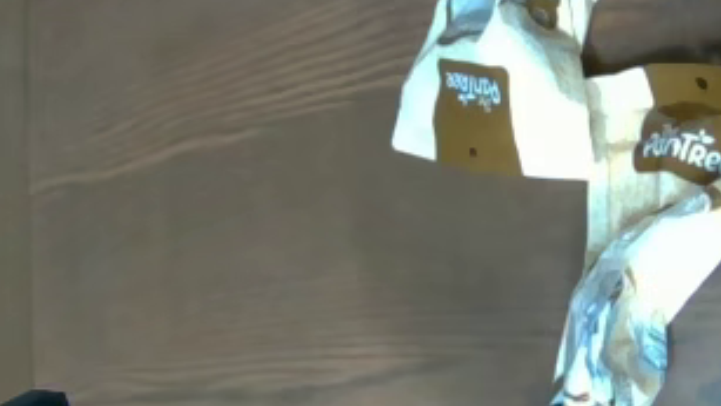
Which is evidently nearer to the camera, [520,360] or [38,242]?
[520,360]

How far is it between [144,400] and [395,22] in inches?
14.22

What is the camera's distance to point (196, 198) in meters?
0.621

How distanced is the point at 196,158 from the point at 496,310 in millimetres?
285

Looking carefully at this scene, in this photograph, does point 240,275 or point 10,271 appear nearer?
point 240,275

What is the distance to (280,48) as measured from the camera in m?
0.583

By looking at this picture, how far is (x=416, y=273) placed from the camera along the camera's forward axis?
500mm

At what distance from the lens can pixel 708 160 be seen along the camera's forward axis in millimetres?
361

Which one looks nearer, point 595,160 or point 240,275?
point 595,160

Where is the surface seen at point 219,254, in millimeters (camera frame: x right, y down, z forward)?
(-106, 39, 601)

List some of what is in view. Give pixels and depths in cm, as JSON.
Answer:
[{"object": "crumpled brown packet", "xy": [489, 109], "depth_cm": 43.0}]

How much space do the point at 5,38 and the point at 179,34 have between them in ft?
0.728

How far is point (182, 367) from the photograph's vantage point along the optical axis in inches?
24.23

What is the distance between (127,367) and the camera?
2.136ft

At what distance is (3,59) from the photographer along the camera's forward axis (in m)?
0.755

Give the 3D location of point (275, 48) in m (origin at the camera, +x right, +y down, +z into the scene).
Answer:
(-0.063, -0.118, 0.586)

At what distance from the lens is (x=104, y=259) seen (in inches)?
26.73

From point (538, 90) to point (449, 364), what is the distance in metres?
0.185
